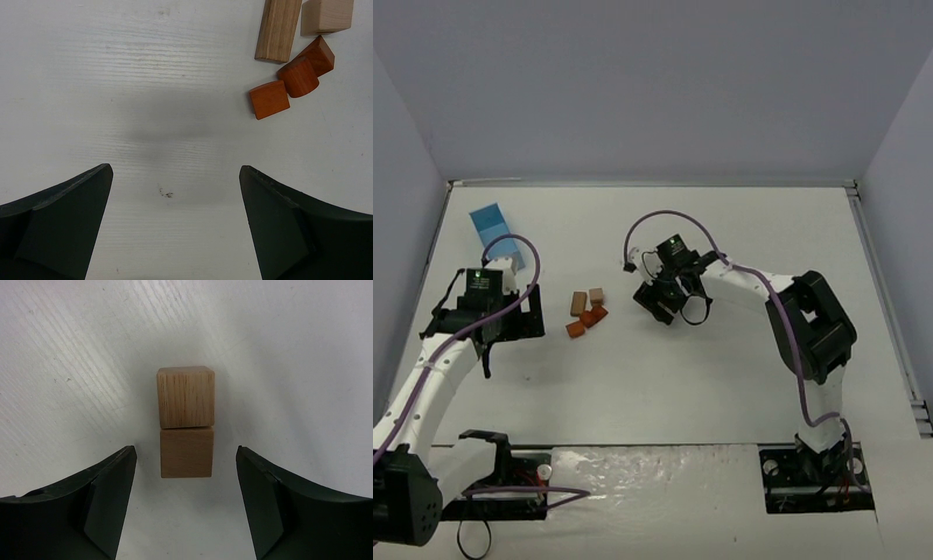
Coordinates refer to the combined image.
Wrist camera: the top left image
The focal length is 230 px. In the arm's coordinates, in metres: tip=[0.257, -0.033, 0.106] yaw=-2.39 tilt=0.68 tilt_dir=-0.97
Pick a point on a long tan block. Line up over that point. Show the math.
Long tan block: at (278, 28)
Where the gripper would land: (168, 141)
Error right in the image ≈ 0.102 m
Error up in the image ≈ 0.110 m
Image right, in the arm's axes = (cos(yaw), sin(yaw)) = (cos(-2.39), sin(-2.39)) = (-0.731, -0.683)
Image up, in the arm's axes = (-sin(yaw), cos(yaw)) = (0.683, -0.731)
Move = error right × image right + error up × image up = 0.102 × (-0.731, -0.683) + 0.110 × (0.683, -0.731) = (0.001, -0.150) m
Target = tip + move = (0.257, -0.033) + (0.001, -0.150) = (0.258, -0.183) m
Length of the move = √(0.001² + (-0.150)²) = 0.150 m
Already lined up (within 0.02 m)? 0.150 ≥ 0.02, so no
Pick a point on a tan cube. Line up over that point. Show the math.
Tan cube: at (326, 14)
Where the gripper would land: (168, 141)
Error right in the image ≈ 0.138 m
Error up in the image ≈ 0.118 m
Image right, in the arm's axes = (cos(yaw), sin(yaw)) = (cos(-2.39), sin(-2.39)) = (-0.731, -0.683)
Image up, in the arm's axes = (-sin(yaw), cos(yaw)) = (0.683, -0.731)
Move = error right × image right + error up × image up = 0.138 × (-0.731, -0.683) + 0.118 × (0.683, -0.731) = (-0.020, -0.181) m
Target = tip + move = (0.257, -0.033) + (-0.020, -0.181) = (0.237, -0.214) m
Length of the move = √((-0.020)² + (-0.181)²) = 0.182 m
Already lined up (within 0.02 m)? 0.182 ≥ 0.02, so no
